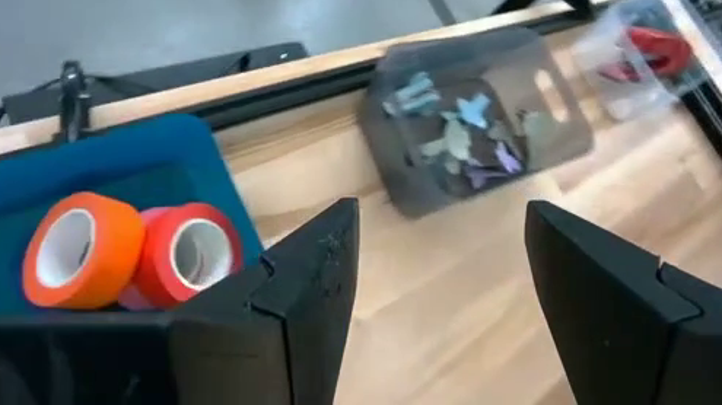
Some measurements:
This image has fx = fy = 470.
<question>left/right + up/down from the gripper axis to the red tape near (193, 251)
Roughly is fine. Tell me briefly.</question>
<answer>14 centimetres left and 10 centimetres down, roughly.</answer>
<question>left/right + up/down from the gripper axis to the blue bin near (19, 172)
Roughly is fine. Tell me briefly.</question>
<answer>Shift 23 centimetres left and 5 centimetres down.</answer>
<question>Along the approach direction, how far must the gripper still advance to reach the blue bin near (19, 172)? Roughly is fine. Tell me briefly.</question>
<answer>Roughly 15 centimetres ahead of the tips.</answer>
